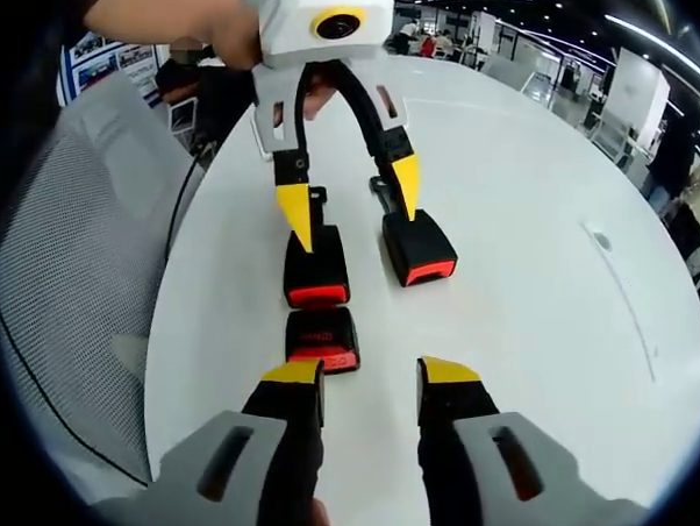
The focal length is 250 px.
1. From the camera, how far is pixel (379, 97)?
Seen from the camera, pixel (379, 97) lies at a depth of 13.6 cm.
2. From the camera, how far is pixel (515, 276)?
Seen from the camera, pixel (515, 276) lies at a depth of 21.7 cm.
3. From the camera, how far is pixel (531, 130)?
Seen from the camera, pixel (531, 130) lies at a depth of 42.6 cm.
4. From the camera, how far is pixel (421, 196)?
Seen from the camera, pixel (421, 196) lies at a depth of 27.7 cm.
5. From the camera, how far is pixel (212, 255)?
Seen from the camera, pixel (212, 255) lies at a depth of 23.4 cm.
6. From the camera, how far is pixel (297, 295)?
Seen from the camera, pixel (297, 295) lies at a depth of 17.8 cm.
